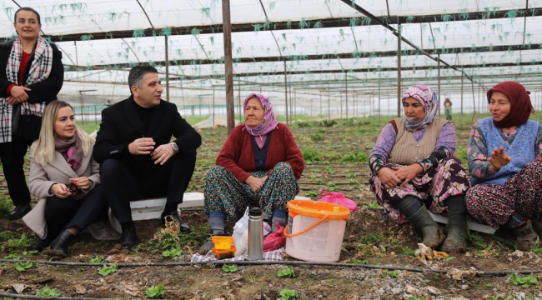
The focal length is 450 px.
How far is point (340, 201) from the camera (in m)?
3.172
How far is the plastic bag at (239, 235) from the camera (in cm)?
304.1
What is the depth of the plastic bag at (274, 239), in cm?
309.8
